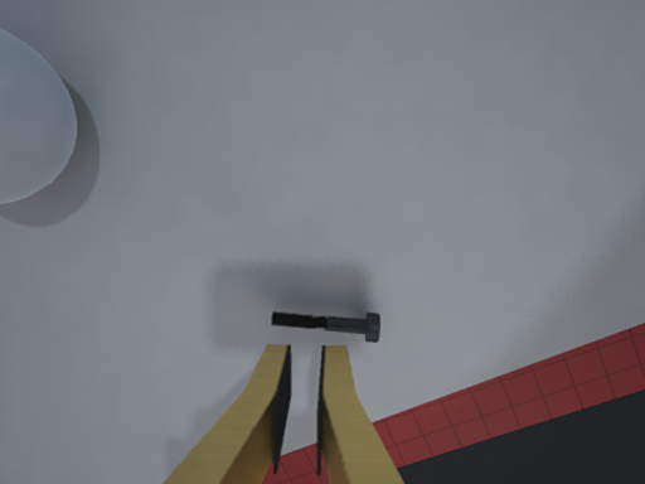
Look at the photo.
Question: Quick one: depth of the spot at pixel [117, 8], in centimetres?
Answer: 14.7 centimetres

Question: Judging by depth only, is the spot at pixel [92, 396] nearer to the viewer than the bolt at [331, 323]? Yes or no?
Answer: no

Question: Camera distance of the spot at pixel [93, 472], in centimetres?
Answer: 19.8 centimetres

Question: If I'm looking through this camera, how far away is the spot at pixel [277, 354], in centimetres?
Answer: 13.9 centimetres

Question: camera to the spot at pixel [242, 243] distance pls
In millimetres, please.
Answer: 164 millimetres

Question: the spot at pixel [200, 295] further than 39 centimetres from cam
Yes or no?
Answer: no

